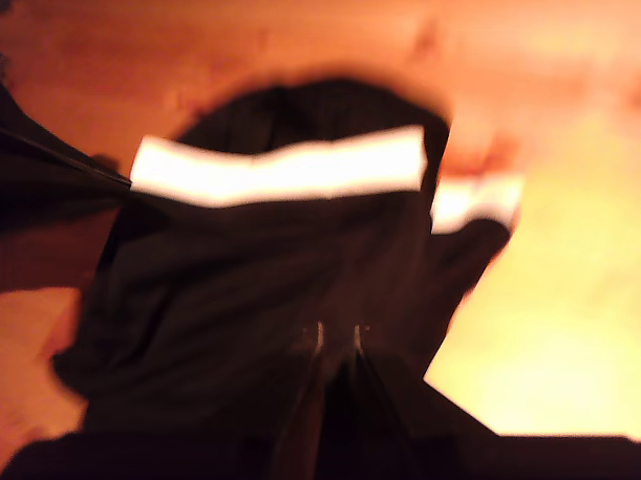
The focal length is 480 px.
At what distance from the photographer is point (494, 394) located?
0.269 metres

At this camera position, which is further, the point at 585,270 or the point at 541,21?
the point at 541,21

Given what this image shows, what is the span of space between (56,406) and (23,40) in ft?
1.472

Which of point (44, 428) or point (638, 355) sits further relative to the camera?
point (44, 428)

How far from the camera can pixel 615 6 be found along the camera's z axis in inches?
14.58

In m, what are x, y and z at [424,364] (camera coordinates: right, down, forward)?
(0.062, 0.074, 0.283)

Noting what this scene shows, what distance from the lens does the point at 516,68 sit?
0.366 m

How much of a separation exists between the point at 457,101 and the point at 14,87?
1.547 ft

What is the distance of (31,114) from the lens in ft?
1.631

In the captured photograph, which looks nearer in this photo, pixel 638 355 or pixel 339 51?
pixel 638 355

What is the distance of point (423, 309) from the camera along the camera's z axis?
0.282 meters

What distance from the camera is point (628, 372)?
256 mm

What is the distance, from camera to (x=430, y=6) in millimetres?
419

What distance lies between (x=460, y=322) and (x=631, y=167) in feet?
0.501

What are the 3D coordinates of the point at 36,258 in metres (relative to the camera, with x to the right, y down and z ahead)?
(-0.236, 0.015, 0.404)

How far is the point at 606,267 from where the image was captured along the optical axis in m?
0.283

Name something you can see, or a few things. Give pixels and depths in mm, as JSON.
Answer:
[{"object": "shorts", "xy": [260, 288], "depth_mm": 315}]

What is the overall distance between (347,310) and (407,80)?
0.680 feet
